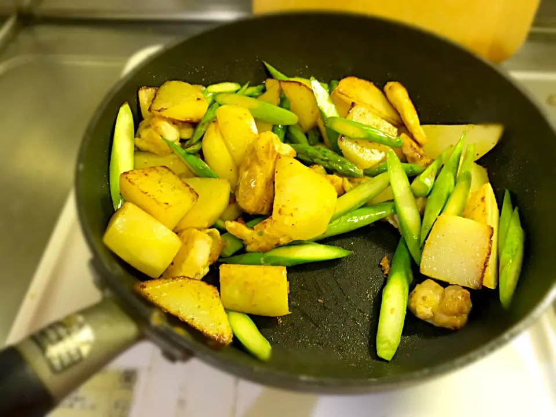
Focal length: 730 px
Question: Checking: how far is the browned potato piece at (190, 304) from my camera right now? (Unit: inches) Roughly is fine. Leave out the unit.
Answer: 13

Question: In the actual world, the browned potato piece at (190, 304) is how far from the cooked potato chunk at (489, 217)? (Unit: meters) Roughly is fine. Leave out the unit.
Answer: 0.15

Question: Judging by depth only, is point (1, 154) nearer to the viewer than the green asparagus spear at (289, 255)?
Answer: No

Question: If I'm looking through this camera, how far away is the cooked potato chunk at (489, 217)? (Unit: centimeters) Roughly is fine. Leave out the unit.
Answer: 36

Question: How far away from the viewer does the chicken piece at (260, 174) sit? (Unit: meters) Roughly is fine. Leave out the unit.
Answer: 0.36

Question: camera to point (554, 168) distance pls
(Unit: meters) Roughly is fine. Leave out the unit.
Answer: 0.36

